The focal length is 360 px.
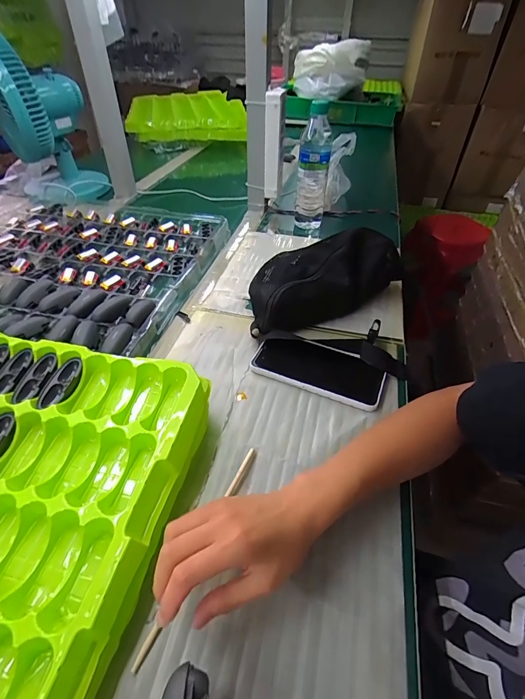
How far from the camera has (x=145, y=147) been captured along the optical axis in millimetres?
1190

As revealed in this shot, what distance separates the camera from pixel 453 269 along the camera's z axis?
1485 mm

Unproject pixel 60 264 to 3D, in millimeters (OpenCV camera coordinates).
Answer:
(-350, -146, 617)

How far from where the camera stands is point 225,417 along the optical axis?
1.366 feet

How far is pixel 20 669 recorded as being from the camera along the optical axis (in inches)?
9.19

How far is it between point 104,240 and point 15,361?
36.1 cm

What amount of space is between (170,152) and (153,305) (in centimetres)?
88.7

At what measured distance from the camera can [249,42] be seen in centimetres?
61.3

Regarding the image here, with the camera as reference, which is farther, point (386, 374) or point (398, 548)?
point (386, 374)

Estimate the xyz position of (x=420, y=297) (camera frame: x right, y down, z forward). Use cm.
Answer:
(68.9, -22.8, 155.5)

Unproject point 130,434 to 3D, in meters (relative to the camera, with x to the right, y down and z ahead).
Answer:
(-0.121, 0.078, 0.328)

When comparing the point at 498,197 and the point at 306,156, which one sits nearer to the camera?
the point at 306,156

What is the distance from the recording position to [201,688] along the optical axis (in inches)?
8.81

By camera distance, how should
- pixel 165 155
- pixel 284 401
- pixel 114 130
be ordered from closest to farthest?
pixel 284 401, pixel 114 130, pixel 165 155

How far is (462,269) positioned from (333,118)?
32.32 inches

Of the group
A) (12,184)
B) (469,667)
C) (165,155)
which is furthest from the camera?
(165,155)

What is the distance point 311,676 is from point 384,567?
0.099m

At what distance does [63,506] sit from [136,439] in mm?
75

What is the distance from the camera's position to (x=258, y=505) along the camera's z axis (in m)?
0.278

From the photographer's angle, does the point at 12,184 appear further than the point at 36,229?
Yes

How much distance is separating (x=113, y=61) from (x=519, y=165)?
2.306m

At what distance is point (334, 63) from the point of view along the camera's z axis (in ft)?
4.749

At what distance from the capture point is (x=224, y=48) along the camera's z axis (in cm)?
159.8
